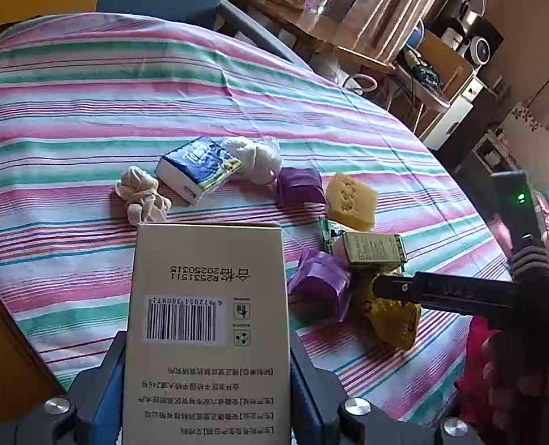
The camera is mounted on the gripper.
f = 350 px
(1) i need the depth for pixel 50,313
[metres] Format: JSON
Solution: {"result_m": 0.187}
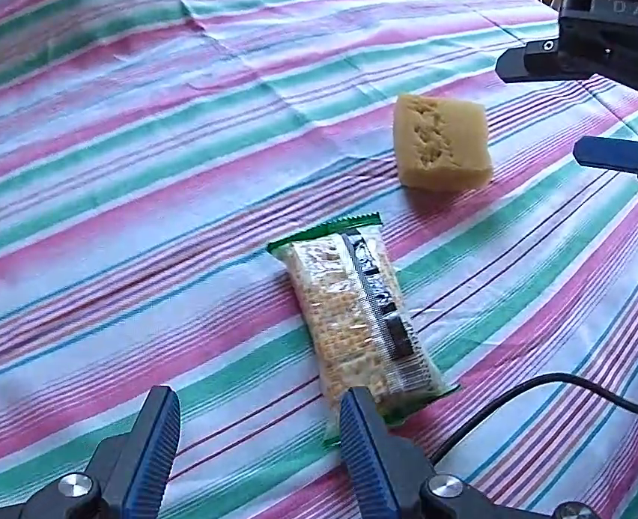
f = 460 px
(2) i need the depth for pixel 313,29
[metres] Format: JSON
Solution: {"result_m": 0.391}
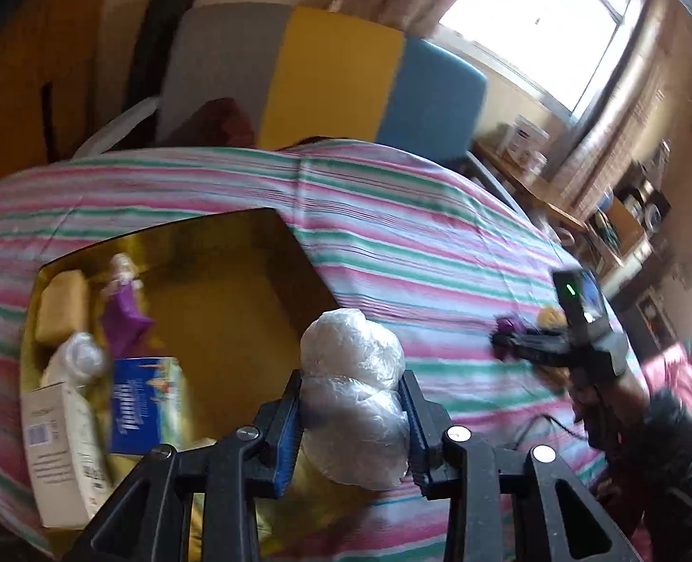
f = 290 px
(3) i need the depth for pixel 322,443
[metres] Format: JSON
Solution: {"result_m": 0.094}
